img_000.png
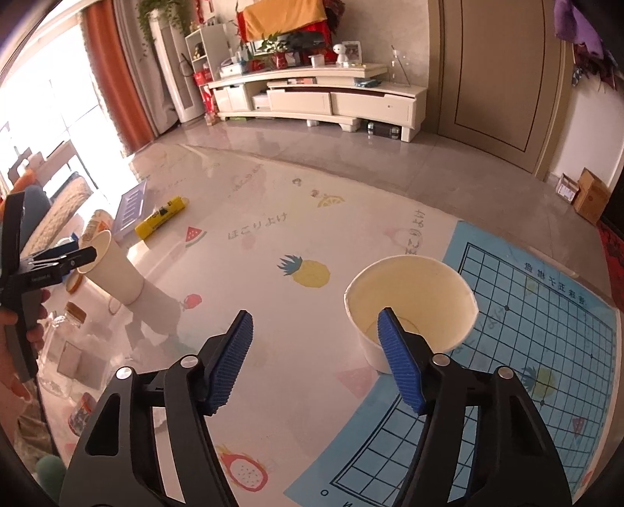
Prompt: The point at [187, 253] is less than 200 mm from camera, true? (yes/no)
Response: no

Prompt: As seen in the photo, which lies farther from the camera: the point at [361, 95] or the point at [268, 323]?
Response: the point at [361, 95]

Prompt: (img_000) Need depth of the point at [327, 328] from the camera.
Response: 208 mm

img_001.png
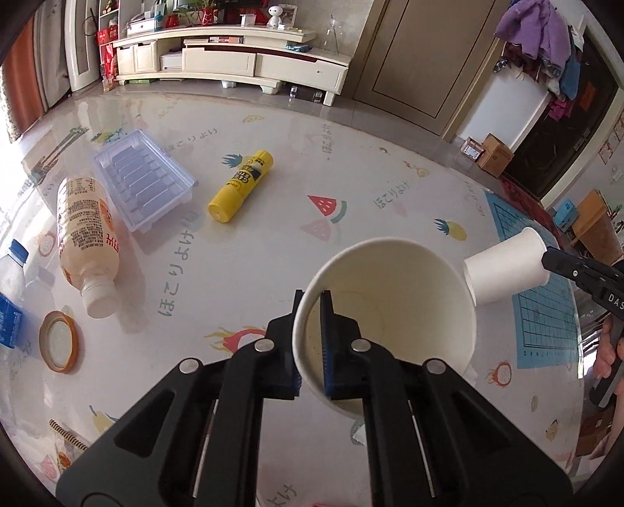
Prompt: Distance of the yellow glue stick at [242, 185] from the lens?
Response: 222 mm

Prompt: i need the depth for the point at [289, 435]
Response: 134 mm

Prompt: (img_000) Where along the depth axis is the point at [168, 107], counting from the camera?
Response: 2139 mm

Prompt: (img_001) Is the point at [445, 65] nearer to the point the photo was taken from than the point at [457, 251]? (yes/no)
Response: no

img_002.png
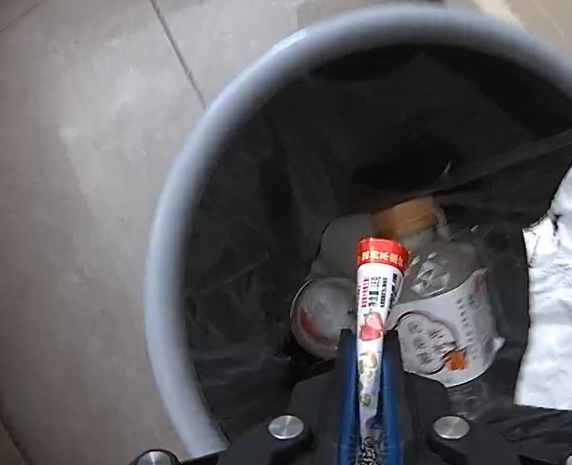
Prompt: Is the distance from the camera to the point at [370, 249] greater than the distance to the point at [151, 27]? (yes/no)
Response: no

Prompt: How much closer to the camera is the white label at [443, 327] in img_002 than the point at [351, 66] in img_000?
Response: 896 mm

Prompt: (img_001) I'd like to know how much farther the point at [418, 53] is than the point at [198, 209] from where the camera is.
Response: 906 mm

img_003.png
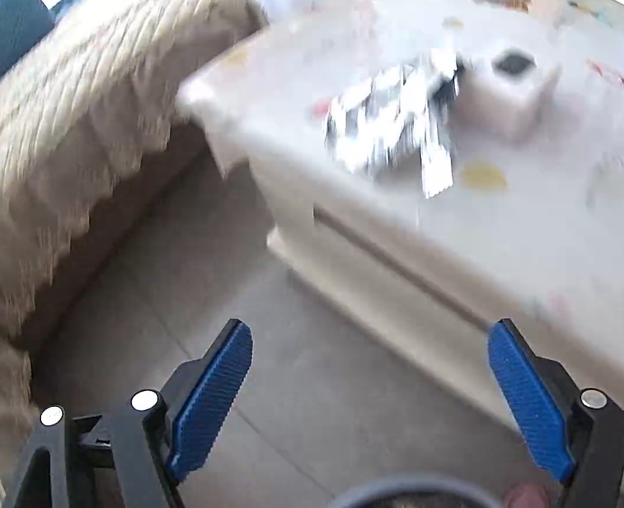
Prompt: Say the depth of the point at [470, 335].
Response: 353 mm

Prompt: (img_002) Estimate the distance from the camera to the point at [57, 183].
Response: 392 mm

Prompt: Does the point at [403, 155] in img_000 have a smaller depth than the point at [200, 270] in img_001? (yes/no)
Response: no

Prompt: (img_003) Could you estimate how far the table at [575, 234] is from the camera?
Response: 194 mm

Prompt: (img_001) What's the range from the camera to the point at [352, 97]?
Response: 1535 mm

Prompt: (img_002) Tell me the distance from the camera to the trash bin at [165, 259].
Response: 130 mm

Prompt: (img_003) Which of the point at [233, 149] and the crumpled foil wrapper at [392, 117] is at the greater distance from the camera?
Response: the point at [233, 149]

